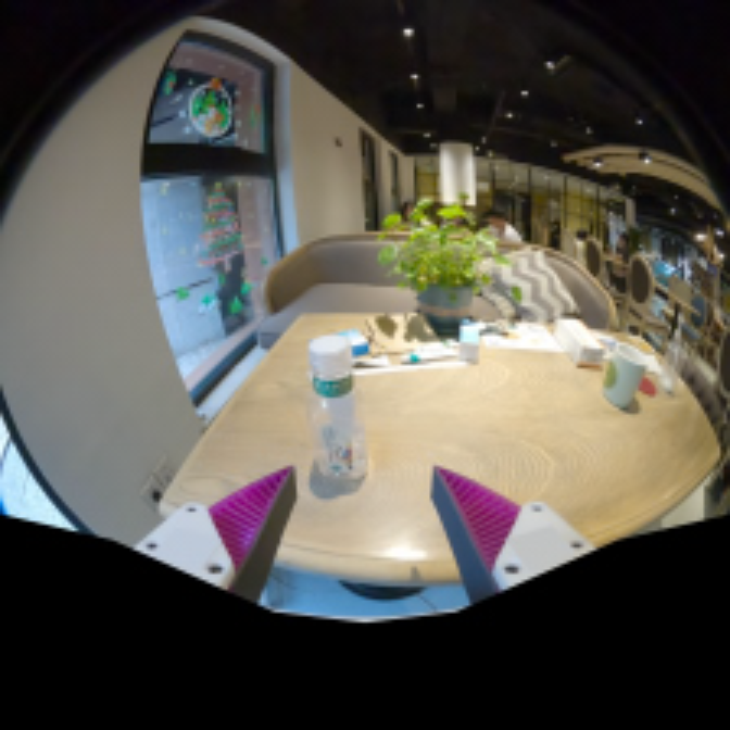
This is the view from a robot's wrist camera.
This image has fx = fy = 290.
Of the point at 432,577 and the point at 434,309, the point at 434,309 is higher.
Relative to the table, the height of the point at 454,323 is 29 millimeters.
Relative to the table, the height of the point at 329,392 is 119 millimeters.
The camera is 278 millimeters above the table.
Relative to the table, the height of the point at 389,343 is 17 millimeters.
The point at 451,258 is 177 millimeters above the table.
